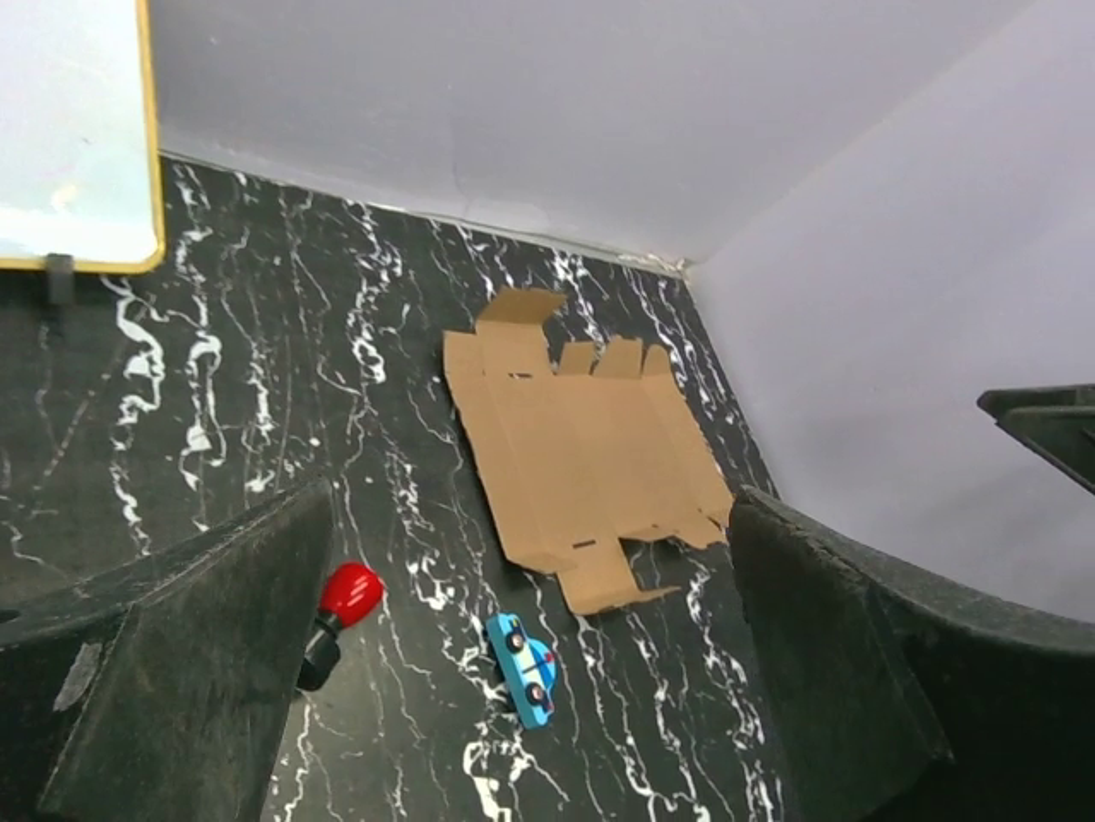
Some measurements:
Would shoving the red knob leftward bring it closer to the middle of the picture?
no
One person says the toy car is left of the red knob in the camera view; another says right. Which word did the mistaken person use: right or left?
left
